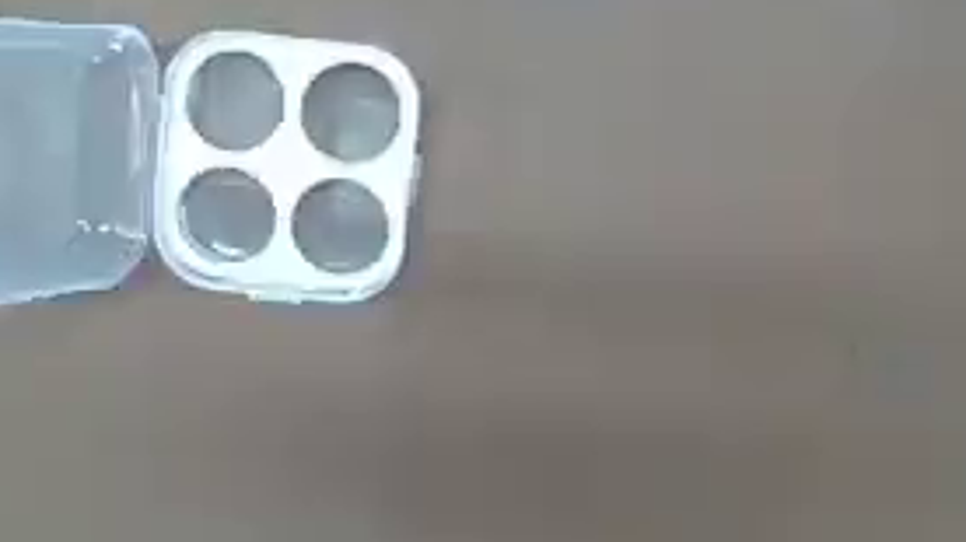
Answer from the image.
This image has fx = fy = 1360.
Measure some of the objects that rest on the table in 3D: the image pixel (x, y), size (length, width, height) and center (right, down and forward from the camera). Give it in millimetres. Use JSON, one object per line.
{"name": "small white egg container", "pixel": [285, 169], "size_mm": [105, 102, 31], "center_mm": [-79, -43, 553]}

